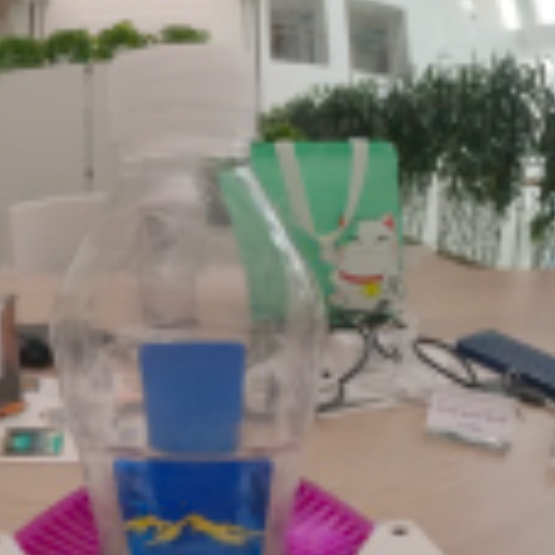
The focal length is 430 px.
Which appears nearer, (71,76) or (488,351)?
(488,351)

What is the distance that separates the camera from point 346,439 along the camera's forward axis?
1.147 feet

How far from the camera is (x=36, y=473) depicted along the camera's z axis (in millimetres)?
257

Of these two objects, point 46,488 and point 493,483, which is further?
point 493,483

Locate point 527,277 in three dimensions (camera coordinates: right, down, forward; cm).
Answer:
(77.8, -1.2, 114.4)

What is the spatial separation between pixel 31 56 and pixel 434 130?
2981 millimetres

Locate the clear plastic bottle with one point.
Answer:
(174, 419)

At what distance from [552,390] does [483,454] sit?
0.176 m

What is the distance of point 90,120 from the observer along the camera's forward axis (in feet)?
8.129

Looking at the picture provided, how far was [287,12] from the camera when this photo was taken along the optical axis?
19.012ft

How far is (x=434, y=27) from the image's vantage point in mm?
5299

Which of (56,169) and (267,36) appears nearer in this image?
(56,169)

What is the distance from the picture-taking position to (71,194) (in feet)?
8.339

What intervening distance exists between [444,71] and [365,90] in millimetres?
1010

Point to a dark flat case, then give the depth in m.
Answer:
(542, 370), 0.461 m

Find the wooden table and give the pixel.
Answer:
(503, 498)

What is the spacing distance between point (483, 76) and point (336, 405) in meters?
2.947

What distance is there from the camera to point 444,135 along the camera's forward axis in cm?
291.4

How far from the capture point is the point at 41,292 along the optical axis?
71.0 cm

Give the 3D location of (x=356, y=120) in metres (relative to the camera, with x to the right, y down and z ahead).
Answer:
(0.788, -1.472, 3.831)
